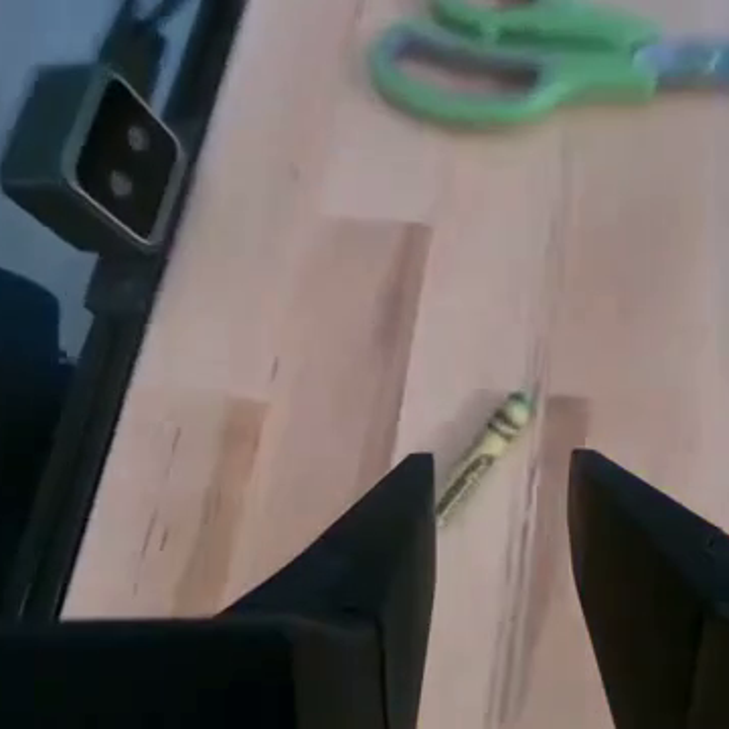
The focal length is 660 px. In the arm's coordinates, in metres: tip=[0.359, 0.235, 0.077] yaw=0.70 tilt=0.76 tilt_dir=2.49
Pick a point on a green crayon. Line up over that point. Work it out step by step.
Green crayon: pixel (482, 464)
Spot straight below the gripper: (531, 537)
Offset right in the image ≈ -0.012 m
Offset up in the image ≈ 0.021 m
Image right, in the arm's axes = (cos(yaw), sin(yaw)) = (cos(0.70), sin(0.70)) = (0.765, 0.644)
Image up, in the arm's axes = (-sin(yaw), cos(yaw)) = (-0.644, 0.765)
Move = offset right * image right + offset up * image up = -0.012 * (0.765, 0.644) + 0.021 * (-0.644, 0.765) = (-0.023, 0.008) m
Target = tip + move = (0.359, 0.235) + (-0.023, 0.008) = (0.336, 0.243) m
Length of the move = sqrt((-0.023)^2 + 0.008^2) = 0.024 m
Lined up already (within 0.02 m)? 0.024 >= 0.02, so no
